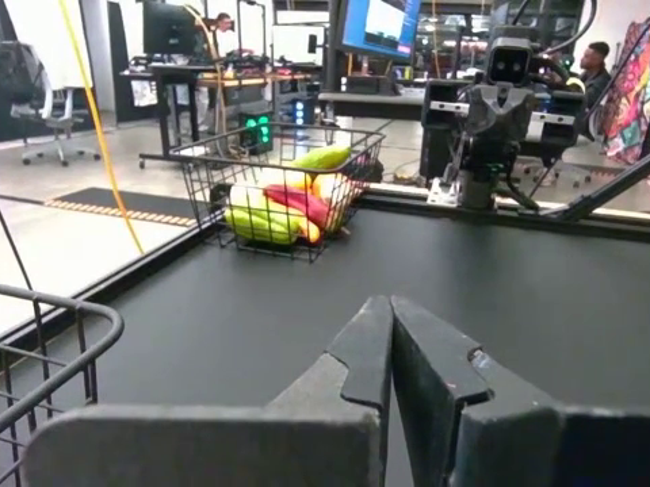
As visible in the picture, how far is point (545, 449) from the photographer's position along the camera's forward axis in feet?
0.12

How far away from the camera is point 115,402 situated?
323 mm

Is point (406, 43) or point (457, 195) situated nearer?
point (457, 195)

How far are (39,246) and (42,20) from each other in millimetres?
2942

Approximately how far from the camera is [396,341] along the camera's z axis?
3.55 inches

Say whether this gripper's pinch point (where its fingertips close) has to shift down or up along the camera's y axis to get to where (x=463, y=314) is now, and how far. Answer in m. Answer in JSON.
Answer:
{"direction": "down", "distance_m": 0.052}

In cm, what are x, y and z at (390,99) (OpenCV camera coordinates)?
(19.5, -42.4, 128.6)

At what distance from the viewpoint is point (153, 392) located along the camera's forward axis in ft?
1.09

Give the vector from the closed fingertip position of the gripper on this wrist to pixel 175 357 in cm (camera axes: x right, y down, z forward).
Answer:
(-14.0, 7.5, 26.3)

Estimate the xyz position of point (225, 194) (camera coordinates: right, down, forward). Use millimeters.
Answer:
(-165, -83, 748)

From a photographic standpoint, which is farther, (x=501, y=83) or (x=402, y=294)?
(x=501, y=83)

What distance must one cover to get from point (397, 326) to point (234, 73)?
5239 mm

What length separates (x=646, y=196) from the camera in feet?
13.30

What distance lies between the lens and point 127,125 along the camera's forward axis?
564.1 cm

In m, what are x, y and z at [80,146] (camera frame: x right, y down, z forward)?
(-2.682, -1.066, 4.971)

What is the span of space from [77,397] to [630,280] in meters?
0.59

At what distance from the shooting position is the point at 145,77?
13.953 ft

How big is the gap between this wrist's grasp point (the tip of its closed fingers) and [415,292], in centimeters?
38.5

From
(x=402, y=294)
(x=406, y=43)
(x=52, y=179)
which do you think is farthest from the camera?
(x=52, y=179)

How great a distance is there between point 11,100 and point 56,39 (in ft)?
2.53

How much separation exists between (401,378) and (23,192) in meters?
4.31

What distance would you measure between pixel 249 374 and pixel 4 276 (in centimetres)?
252.0

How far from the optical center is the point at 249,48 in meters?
5.00

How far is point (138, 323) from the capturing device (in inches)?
16.47

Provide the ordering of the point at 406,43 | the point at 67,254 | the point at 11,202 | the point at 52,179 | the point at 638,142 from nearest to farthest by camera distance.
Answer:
the point at 406,43 < the point at 67,254 < the point at 11,202 < the point at 52,179 < the point at 638,142

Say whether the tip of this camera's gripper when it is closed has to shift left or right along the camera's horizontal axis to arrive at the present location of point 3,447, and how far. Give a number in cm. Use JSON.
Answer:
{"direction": "left", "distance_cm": 22.0}

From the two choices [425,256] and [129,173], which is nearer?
[425,256]
